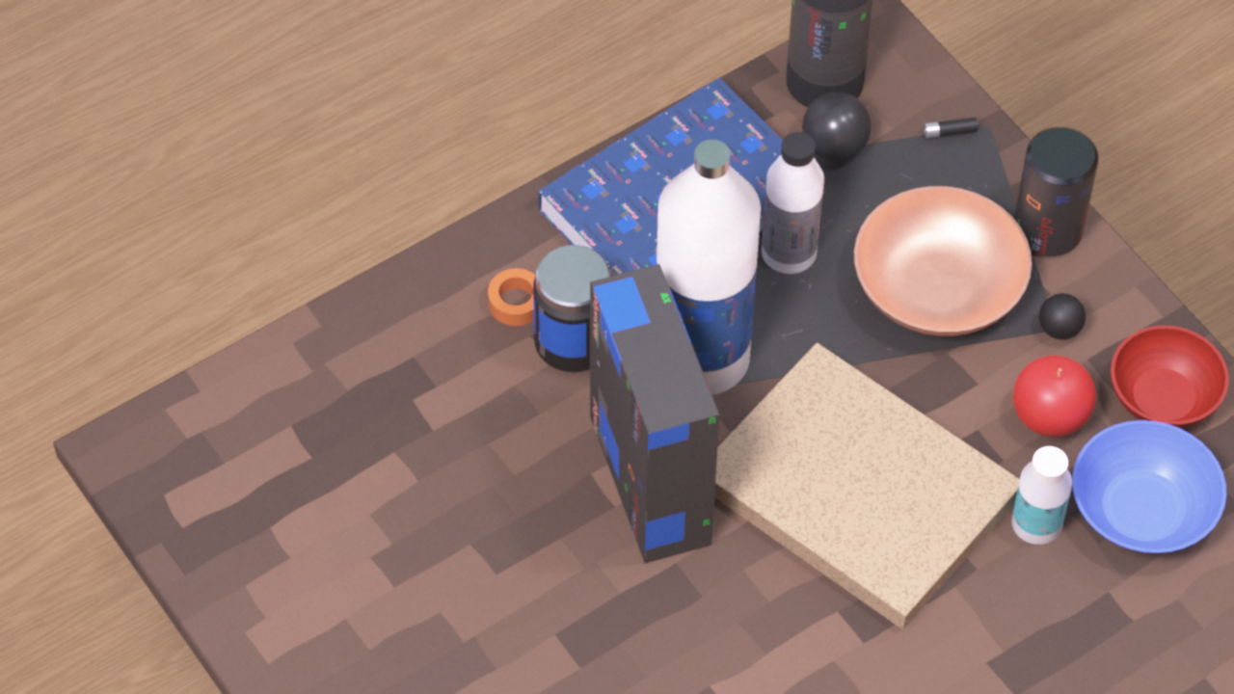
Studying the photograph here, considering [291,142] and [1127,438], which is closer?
[1127,438]

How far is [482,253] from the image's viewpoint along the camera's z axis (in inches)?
125.41

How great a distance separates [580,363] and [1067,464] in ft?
1.501

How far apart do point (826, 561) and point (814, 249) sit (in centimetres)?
33.4

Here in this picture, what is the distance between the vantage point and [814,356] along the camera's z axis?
3094 mm

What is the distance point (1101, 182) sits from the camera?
4320 millimetres

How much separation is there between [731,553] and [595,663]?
0.163 m

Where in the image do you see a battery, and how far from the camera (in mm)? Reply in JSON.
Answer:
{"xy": [951, 127], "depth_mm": 3253}

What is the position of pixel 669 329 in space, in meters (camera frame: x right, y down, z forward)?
(0.044, -0.015, 2.877)

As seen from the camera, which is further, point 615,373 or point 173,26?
point 173,26

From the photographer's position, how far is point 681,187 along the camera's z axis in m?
2.899

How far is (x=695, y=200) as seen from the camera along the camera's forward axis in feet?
9.471

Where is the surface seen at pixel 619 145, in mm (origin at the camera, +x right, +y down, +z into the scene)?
(2, -191, 3216)

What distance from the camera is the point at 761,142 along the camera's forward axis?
3219 mm

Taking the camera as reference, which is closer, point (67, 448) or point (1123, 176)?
point (67, 448)

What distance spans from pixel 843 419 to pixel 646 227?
0.271 m

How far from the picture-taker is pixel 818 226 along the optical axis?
3144 millimetres

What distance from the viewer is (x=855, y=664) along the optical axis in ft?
9.683
